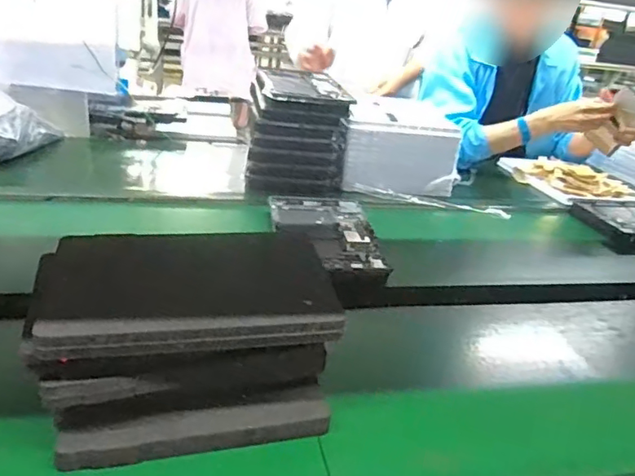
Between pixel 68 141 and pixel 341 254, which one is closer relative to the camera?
pixel 341 254

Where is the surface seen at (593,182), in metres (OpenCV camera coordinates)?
(0.631, -0.126, 1.230)

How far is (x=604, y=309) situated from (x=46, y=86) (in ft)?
3.82

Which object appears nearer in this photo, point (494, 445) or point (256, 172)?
point (494, 445)

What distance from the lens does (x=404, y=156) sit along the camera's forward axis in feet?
3.51

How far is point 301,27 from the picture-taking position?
1.48 meters

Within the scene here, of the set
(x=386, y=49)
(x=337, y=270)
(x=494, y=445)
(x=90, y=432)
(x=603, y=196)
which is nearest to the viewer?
(x=90, y=432)

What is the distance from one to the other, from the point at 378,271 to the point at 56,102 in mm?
836

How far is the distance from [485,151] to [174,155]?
0.75 metres

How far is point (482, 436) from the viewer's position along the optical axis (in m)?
0.54

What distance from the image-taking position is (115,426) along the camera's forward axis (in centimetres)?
48.2

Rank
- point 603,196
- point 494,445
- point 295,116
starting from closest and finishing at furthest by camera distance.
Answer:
point 494,445
point 295,116
point 603,196

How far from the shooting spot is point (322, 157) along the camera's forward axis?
3.414 feet

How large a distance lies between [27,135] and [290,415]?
0.82m

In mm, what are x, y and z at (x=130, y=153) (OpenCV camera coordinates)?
(-447, -201, 1286)

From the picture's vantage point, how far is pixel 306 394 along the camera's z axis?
0.54 metres

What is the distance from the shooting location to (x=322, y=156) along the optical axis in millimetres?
1039

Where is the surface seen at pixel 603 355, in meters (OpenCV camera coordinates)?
(0.373, 0.153, 0.702)

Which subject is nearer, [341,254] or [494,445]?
[494,445]

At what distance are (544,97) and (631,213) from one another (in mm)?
419

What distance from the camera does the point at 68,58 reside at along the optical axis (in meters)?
1.12

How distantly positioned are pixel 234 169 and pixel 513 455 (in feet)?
3.44

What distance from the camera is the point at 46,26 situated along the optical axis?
1.16 metres
